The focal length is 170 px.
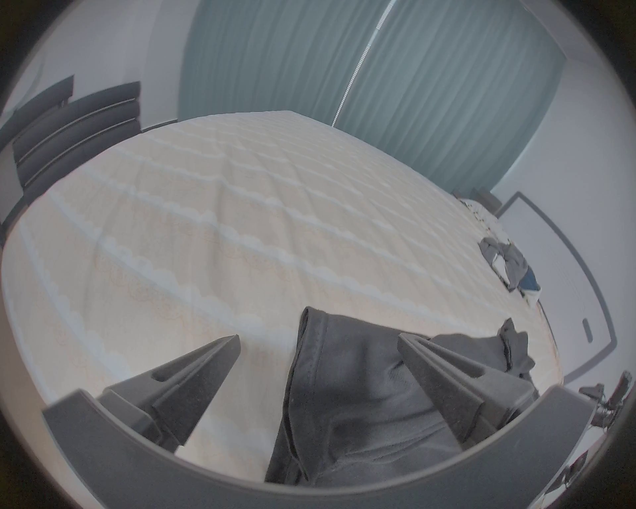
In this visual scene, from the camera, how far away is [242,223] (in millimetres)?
183

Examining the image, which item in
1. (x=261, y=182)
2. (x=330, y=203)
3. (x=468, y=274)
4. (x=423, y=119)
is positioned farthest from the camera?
(x=423, y=119)

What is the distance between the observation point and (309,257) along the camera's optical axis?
0.188 m

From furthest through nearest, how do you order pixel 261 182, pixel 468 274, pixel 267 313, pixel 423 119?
1. pixel 423 119
2. pixel 468 274
3. pixel 261 182
4. pixel 267 313

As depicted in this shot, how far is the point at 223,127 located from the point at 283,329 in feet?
1.776

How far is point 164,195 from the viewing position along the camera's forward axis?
16.4cm

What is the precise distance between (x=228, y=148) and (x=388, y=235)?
0.355m

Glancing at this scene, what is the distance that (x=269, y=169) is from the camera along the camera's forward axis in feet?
0.925

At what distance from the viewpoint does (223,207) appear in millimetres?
186

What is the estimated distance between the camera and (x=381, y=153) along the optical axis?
919mm

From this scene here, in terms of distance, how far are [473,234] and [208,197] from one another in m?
0.943

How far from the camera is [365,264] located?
214mm

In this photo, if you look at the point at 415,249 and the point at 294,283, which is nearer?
the point at 294,283

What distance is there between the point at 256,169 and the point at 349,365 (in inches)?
11.94

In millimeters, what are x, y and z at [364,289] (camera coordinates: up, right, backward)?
(-38, 52, -186)

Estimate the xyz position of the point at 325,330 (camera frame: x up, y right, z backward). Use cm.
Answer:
(-5.5, 0.6, -11.9)

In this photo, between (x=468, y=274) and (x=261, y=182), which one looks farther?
(x=468, y=274)

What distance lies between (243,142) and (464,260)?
0.618 m

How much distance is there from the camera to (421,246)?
305mm

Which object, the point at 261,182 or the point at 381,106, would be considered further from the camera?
the point at 381,106

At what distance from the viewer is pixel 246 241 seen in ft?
0.556

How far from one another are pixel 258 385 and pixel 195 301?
7.8cm

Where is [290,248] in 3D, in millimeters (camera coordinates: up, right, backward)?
(7, -29, -186)
